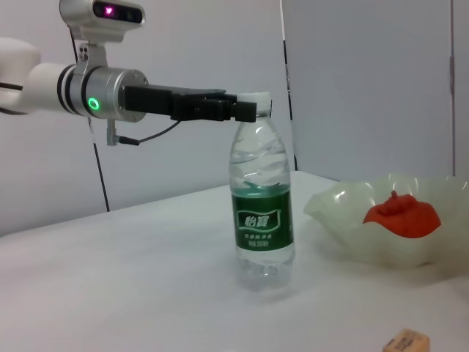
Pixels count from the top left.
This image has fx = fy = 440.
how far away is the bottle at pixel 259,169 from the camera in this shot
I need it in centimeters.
43.6 cm
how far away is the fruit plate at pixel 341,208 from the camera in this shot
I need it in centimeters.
60.1 cm
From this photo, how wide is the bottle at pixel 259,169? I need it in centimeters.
5.9 cm
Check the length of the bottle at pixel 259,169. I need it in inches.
8.1 in
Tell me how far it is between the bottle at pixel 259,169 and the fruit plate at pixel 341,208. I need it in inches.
8.2 in
